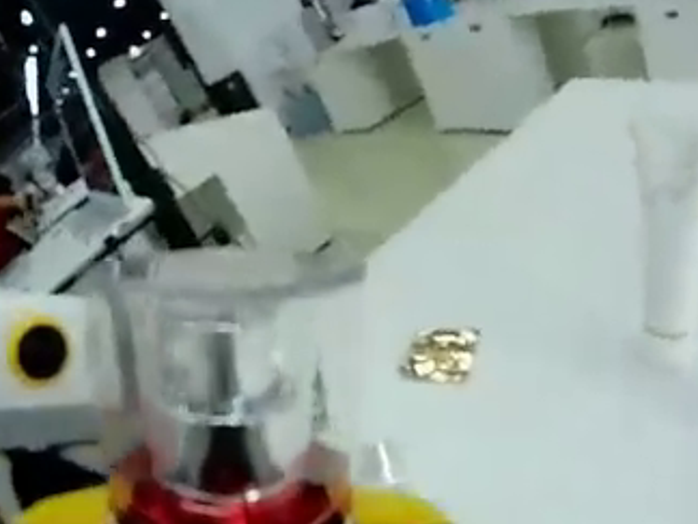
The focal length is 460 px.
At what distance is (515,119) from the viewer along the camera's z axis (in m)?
2.541

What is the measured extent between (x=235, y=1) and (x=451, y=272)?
4478 millimetres

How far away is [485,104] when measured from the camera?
8.655 ft

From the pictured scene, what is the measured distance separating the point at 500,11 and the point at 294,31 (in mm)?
1999

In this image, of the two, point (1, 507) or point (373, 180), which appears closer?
point (1, 507)

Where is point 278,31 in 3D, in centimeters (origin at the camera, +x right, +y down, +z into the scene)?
(-53.5, -214.2, 376.5)

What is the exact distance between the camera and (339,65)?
3.465 metres

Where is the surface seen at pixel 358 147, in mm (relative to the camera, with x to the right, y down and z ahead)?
(100, -888, 3465)

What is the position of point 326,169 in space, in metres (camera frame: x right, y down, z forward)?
(-0.153, -0.691, 3.333)

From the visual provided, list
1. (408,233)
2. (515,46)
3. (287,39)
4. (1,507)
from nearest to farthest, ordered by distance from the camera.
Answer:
(1,507) < (408,233) < (515,46) < (287,39)

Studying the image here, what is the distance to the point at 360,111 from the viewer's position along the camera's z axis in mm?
3661

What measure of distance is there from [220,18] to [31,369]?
4.617 meters

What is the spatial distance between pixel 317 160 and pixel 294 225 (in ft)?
5.096

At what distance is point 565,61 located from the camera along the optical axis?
104.51 inches

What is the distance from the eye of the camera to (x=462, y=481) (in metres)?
0.284

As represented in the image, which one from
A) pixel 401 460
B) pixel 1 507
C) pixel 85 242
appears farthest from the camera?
pixel 85 242

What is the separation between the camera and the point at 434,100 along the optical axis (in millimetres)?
2919

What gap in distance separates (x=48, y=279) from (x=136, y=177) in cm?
25.6

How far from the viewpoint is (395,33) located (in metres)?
2.843

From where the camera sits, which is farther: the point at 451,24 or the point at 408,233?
the point at 451,24

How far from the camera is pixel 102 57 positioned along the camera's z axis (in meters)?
4.298

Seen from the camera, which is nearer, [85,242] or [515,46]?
[85,242]

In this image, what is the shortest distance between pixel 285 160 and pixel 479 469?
1.904 m
